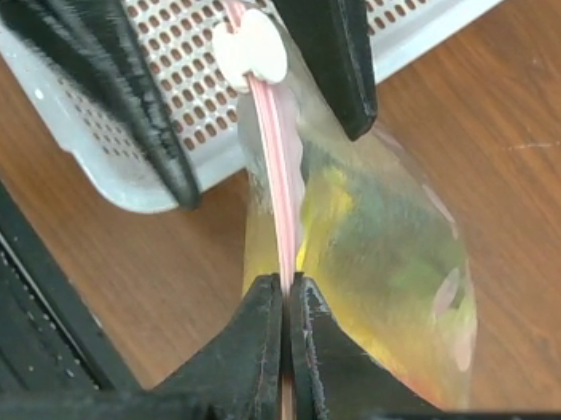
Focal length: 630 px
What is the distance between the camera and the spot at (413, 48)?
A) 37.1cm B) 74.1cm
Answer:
A) 37.1cm
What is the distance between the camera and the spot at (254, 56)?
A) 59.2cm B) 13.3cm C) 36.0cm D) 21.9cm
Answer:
B) 13.3cm
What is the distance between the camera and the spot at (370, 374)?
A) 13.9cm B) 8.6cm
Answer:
B) 8.6cm
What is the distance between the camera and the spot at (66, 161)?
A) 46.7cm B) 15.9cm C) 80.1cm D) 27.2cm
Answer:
A) 46.7cm
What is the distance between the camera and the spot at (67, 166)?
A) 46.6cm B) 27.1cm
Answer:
A) 46.6cm
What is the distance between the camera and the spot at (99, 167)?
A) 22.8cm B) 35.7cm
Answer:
B) 35.7cm
